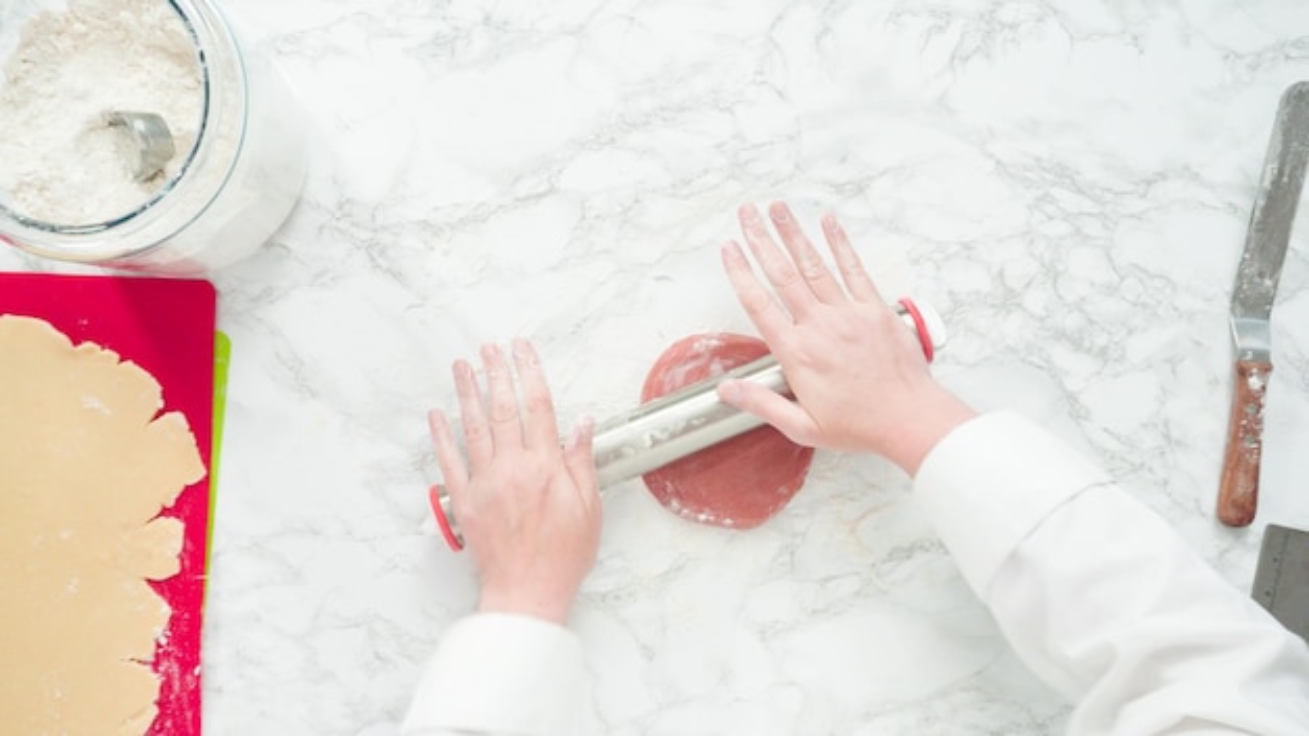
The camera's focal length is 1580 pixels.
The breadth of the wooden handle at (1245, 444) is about 1 inch.
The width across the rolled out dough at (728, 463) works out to 5 inches.
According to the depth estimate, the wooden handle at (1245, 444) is 46 inches from the camera.
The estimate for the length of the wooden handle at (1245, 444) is 5 inches.
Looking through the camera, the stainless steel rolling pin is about 44 inches away.
